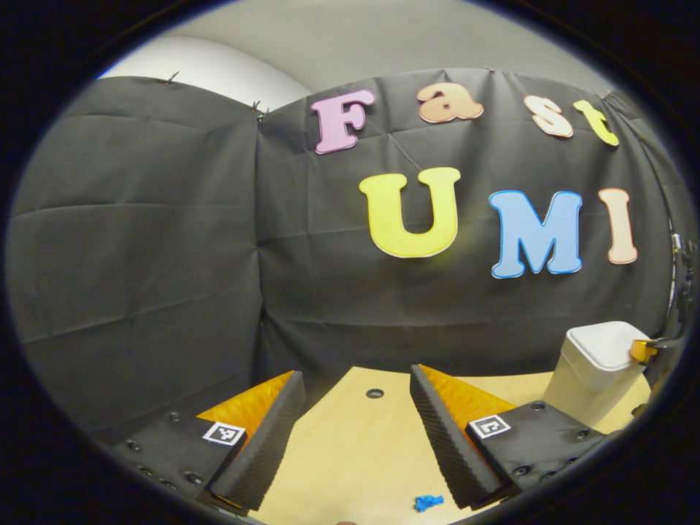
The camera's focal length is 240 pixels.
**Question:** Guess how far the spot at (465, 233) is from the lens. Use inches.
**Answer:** 26

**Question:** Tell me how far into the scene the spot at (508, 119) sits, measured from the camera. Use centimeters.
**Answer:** 51

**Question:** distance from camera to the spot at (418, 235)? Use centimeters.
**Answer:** 71

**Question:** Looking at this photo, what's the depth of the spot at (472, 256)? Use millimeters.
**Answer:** 649

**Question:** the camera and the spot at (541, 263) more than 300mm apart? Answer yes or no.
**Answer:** yes

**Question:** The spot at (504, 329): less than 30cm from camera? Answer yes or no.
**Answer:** no

